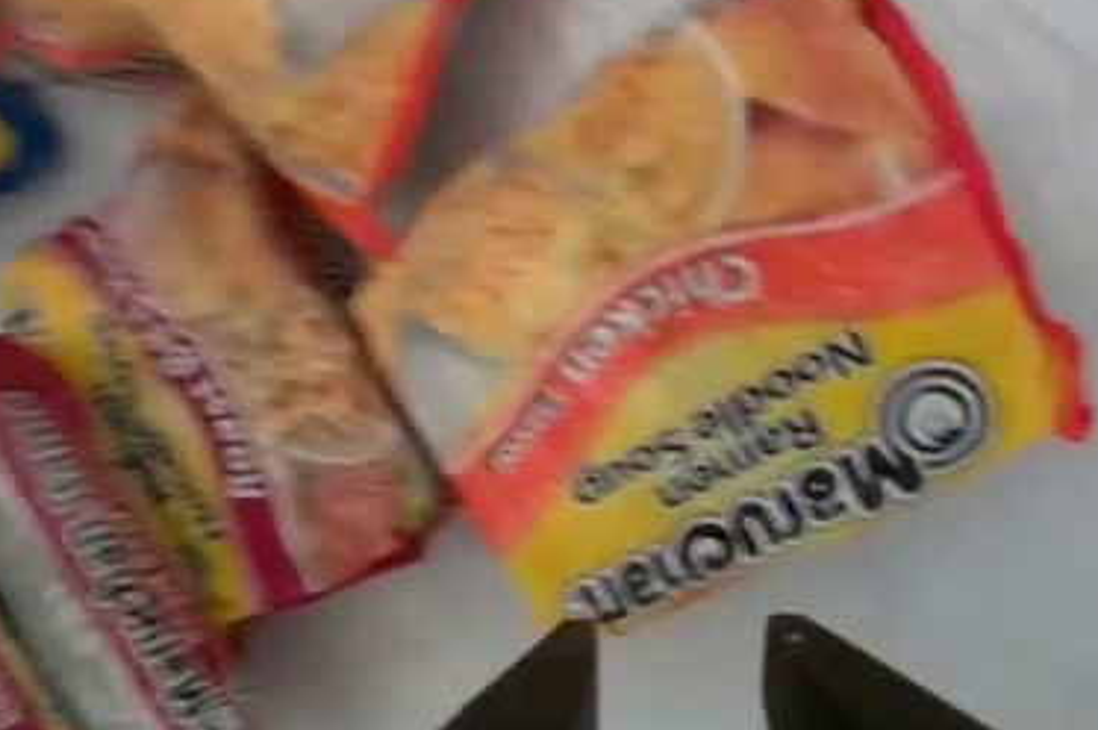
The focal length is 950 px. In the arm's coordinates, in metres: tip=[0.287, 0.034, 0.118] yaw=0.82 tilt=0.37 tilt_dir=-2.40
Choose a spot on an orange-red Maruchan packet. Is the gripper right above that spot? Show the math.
Orange-red Maruchan packet: at (719, 339)
Going straight down, the gripper lands at: (802, 442)
Gap right in the picture: about -0.018 m
Gap up in the picture: about 0.020 m
Picture right, in the arm's axes = (cos(yaw), sin(yaw)) = (cos(0.82), sin(0.82)) = (0.682, 0.731)
Picture up, in the arm's axes = (-sin(yaw), cos(yaw)) = (-0.731, 0.682)
Move = gap right * picture right + gap up * picture up = -0.018 * (0.682, 0.731) + 0.020 * (-0.731, 0.682) = (-0.027, 0.000) m
Goal = tip + move = (0.287, 0.034) + (-0.027, 0.000) = (0.260, 0.034) m
Distance to move = sqrt((-0.027)^2 + 0.000^2) = 0.027 m
Lined up (within 0.02 m)? 0.027 >= 0.02, so no
